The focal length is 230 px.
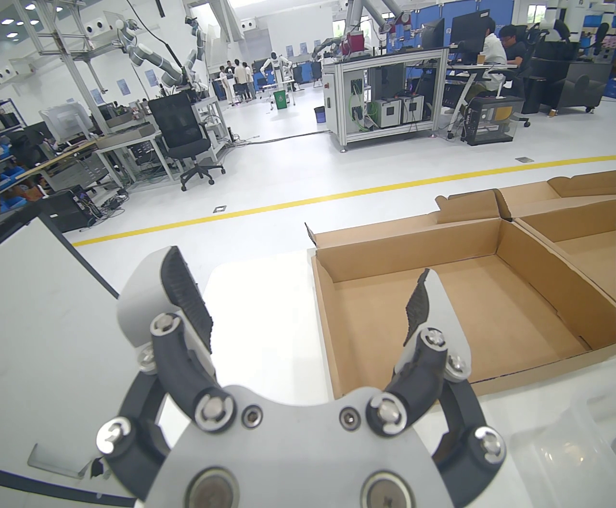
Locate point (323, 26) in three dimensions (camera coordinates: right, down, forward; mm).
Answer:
(469, -4883, 4577)

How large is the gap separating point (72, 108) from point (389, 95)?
4328 mm

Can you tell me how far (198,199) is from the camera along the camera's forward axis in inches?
101.72

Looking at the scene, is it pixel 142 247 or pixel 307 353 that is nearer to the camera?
pixel 307 353

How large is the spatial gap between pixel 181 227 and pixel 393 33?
3511 mm

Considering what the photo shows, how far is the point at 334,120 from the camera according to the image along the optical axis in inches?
114.83

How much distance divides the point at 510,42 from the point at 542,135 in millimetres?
1391

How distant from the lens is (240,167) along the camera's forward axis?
123.09 inches

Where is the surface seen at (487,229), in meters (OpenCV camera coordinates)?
(0.308, -0.047, 0.368)

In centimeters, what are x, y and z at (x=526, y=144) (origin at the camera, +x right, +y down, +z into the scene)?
(242.3, -121.1, 227.9)

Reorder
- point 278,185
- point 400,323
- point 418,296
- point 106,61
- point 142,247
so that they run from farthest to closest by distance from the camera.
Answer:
point 106,61 → point 278,185 → point 142,247 → point 400,323 → point 418,296

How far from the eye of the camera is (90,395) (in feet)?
1.316

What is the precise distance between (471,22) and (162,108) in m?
3.481

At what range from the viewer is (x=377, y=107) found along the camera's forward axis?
9.033 feet

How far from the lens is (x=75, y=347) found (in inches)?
15.80

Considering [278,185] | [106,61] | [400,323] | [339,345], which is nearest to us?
[339,345]

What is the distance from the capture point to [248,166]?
122.05 inches

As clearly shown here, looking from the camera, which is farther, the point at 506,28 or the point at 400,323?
the point at 506,28

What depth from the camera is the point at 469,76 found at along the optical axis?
2.367 meters

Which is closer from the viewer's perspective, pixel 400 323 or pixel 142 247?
pixel 400 323

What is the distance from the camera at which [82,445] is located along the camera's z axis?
35.4 cm

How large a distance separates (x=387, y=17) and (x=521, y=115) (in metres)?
2.265

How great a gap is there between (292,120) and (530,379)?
16.933ft
